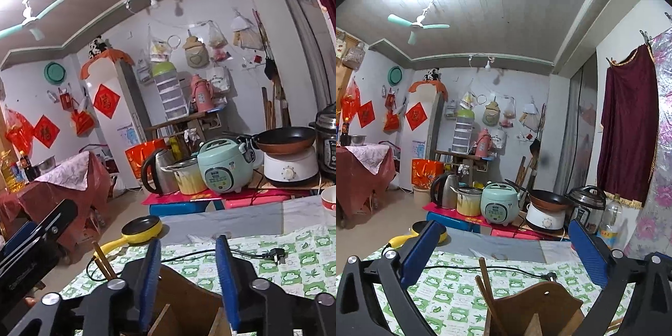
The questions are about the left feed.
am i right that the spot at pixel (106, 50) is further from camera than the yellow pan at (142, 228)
yes
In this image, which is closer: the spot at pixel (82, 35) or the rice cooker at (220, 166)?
the rice cooker at (220, 166)
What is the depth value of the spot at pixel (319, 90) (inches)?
Roughly 63.4in from the viewpoint.
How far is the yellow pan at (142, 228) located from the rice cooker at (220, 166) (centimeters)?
Roughly 36.8cm.
